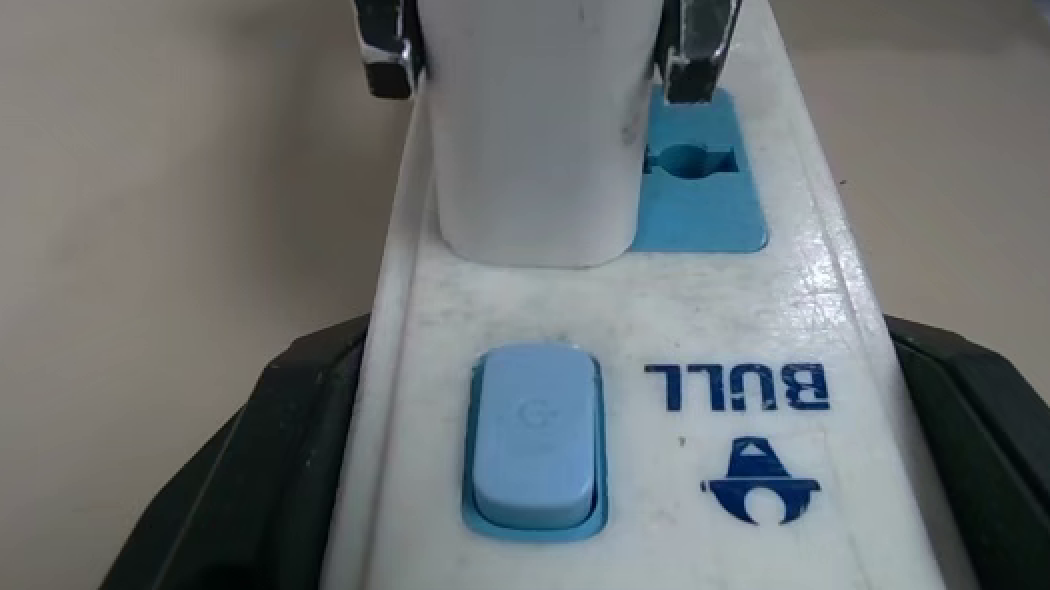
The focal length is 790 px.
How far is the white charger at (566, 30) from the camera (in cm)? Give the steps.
Physical span ~ 2.1 cm
Endpoints: (423, 30), (657, 30)
Span in the image = 657 - 423 = 234 px
Distance = focal length * physical span / span in the image = 790 * 2.1 / 234 = 7.1 cm
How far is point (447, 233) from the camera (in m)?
0.090
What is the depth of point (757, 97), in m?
0.113
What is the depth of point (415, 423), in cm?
7.5
